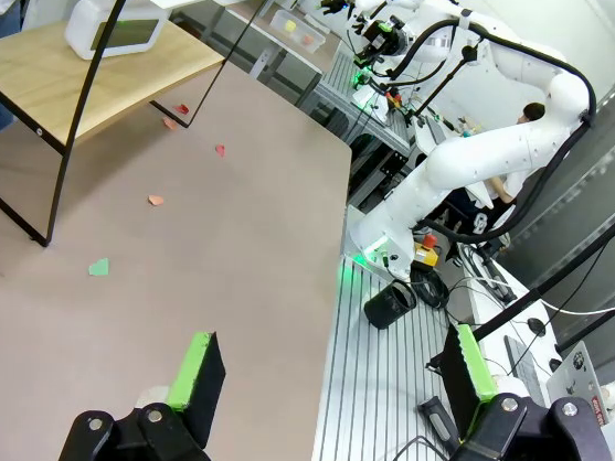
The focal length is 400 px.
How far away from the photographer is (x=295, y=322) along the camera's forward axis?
58.8cm

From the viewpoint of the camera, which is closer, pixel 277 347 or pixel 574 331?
pixel 277 347

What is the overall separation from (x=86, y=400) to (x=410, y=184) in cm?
86.1

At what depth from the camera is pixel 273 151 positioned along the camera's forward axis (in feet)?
2.846

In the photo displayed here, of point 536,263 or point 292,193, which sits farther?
point 536,263

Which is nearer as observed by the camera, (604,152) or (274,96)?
(274,96)

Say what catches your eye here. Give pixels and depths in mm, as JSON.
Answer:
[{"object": "shelf", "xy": [73, 67], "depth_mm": 388}]

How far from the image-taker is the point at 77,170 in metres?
0.512

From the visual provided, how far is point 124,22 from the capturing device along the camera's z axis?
0.416 m

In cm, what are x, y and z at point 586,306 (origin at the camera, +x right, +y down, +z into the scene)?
(217.8, 59.3, 255.3)

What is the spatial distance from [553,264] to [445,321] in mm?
2625

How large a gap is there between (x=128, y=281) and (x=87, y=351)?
0.112m

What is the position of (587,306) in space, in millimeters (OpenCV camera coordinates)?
(2184, 592, 2545)

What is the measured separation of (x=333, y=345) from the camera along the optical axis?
31.83 inches

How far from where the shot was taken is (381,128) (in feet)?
6.617

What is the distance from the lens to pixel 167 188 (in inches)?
23.82

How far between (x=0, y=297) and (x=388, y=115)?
83.64 inches

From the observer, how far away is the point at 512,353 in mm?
1030
